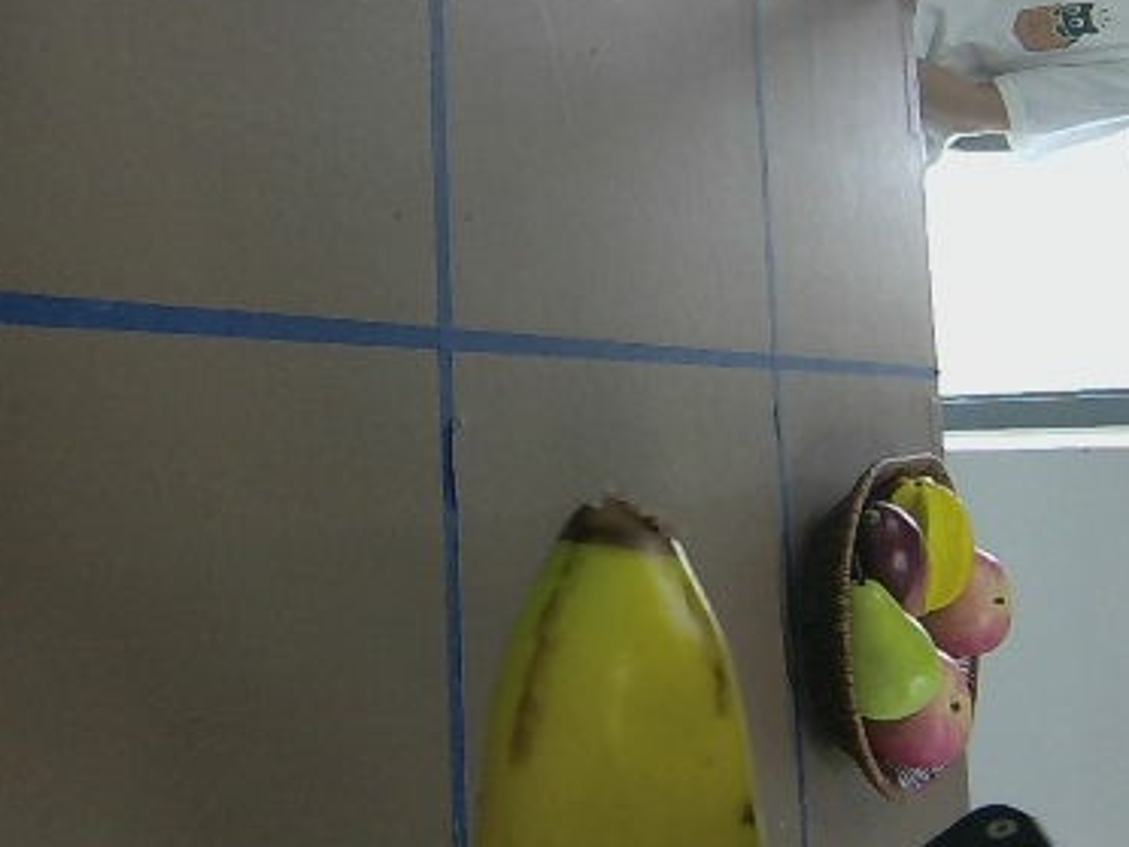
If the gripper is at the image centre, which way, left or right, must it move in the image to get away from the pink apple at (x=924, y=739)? left
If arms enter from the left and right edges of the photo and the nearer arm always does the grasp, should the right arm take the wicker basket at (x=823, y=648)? yes
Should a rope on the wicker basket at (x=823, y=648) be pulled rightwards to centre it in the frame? no
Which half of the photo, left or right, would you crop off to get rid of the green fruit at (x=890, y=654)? right
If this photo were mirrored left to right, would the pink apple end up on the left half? yes
